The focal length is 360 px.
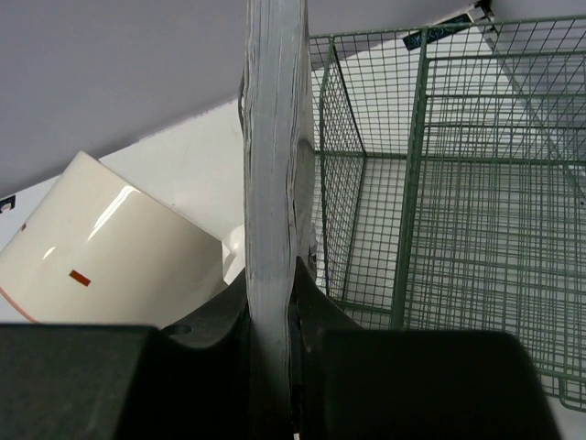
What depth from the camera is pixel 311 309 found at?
0.09 m

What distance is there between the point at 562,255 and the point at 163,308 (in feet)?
1.63

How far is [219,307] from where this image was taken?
91 millimetres

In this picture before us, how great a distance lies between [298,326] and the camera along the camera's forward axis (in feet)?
0.26

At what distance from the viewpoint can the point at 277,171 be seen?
0.09m

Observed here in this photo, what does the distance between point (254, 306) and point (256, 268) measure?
10mm

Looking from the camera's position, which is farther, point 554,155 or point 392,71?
point 392,71

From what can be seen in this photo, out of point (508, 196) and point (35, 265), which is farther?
point (508, 196)

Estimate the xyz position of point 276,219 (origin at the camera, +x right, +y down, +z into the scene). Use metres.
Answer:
(-0.004, -0.001, 0.091)

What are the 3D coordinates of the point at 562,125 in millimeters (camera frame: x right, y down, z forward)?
(373, -139, 490)

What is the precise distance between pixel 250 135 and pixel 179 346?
6.0cm

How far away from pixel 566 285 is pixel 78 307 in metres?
0.56

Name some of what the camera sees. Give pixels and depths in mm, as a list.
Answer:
- basket (458,183): 516 mm
- booklet (275,165): 90 mm

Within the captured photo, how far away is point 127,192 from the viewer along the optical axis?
375 millimetres

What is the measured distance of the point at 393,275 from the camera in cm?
50.5

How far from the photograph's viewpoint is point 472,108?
1.797 feet

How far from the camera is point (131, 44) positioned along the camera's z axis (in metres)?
0.56

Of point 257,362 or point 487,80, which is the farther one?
point 487,80
